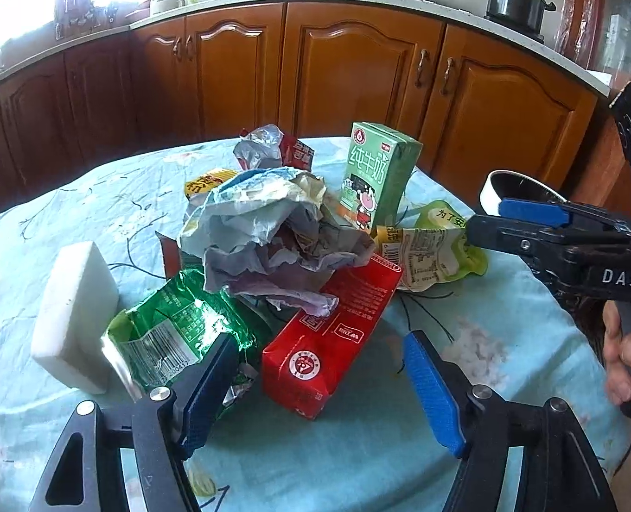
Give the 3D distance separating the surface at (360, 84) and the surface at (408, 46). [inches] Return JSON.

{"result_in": 7.3}

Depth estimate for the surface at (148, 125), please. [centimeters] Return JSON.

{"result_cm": 115.3}

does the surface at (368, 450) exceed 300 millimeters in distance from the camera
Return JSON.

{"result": false}

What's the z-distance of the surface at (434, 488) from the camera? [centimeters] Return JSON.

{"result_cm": 9.9}

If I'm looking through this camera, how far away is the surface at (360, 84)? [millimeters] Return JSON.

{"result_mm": 704}

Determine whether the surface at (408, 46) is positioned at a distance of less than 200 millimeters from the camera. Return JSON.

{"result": false}

